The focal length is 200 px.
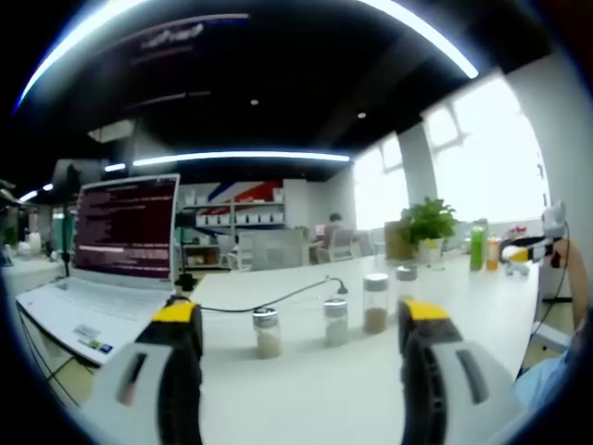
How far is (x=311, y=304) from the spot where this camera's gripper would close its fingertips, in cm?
48.7

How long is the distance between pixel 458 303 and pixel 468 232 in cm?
107.0

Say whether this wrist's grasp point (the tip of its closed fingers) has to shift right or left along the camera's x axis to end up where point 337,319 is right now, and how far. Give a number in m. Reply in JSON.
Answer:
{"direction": "right", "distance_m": 0.069}

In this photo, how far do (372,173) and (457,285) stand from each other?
12.049 feet

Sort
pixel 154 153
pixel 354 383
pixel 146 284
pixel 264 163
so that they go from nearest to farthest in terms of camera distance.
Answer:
pixel 354 383 → pixel 146 284 → pixel 154 153 → pixel 264 163

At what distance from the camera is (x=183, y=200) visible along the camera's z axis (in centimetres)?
436.2

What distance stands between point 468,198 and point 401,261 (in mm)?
1814

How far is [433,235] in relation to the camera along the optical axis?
34.82 inches

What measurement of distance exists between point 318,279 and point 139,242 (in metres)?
0.751

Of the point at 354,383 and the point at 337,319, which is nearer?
the point at 354,383

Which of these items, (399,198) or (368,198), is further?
(368,198)

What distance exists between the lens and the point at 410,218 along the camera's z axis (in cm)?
101.9

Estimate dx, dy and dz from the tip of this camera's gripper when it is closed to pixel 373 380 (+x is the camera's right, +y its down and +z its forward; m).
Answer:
(0.108, 0.184, 0.073)

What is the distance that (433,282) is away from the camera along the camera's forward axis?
1.903 ft

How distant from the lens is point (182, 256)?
3.154m

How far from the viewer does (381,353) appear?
10.38 inches

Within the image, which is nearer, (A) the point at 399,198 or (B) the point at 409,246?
(B) the point at 409,246

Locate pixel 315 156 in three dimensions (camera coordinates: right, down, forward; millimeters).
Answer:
(283, -1337, 3885)

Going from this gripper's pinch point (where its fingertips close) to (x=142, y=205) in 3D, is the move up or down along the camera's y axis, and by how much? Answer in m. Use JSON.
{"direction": "up", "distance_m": 0.083}

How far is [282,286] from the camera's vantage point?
80.0cm

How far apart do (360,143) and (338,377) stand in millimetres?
4087

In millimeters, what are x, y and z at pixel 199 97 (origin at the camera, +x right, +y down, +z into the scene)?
(-1344, -1612, 1917)

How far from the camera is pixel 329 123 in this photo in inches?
116.77

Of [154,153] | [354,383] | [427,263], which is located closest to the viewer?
[354,383]

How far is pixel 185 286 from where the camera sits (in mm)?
2772

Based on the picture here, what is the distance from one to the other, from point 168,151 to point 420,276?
14.104 feet

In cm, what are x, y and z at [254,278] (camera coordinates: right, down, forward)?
(-24.9, 30.4, 96.4)
